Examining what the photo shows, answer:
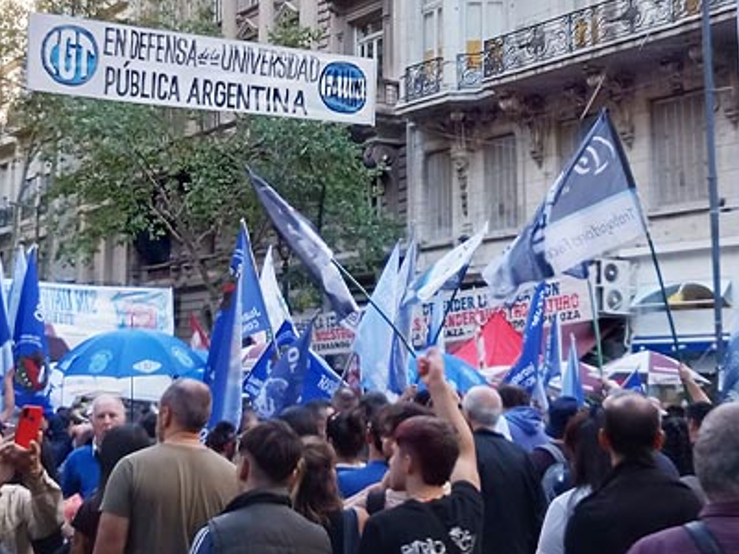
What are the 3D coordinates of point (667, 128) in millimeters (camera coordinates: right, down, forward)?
(5239, -2616, 24144)

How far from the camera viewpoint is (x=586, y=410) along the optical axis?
688 centimetres

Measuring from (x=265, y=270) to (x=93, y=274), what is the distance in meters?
28.4

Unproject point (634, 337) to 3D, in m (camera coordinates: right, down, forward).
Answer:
(4.61, 1.04, 24.01)

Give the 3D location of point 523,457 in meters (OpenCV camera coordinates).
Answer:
(0.73, 0.86, 6.56)

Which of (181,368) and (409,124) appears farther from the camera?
(409,124)

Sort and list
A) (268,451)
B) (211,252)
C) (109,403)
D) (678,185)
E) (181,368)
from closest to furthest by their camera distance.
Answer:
(268,451), (109,403), (181,368), (678,185), (211,252)

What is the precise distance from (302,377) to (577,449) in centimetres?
574

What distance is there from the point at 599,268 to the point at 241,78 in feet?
50.2

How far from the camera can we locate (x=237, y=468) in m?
5.10

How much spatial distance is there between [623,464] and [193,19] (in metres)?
30.0

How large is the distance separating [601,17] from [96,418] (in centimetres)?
1855

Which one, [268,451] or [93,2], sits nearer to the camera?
[268,451]

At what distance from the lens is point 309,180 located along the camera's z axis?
28.2m

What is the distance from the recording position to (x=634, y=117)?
80.8 ft

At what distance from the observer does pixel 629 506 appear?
14.9 ft

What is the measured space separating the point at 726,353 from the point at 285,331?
188 inches

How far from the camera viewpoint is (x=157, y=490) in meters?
5.25

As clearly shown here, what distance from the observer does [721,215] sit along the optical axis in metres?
22.8

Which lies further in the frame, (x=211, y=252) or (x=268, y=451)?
(x=211, y=252)

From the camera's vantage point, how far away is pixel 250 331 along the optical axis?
12385 millimetres

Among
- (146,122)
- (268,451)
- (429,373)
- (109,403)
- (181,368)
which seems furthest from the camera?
(146,122)

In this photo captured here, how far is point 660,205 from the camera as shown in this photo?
948 inches
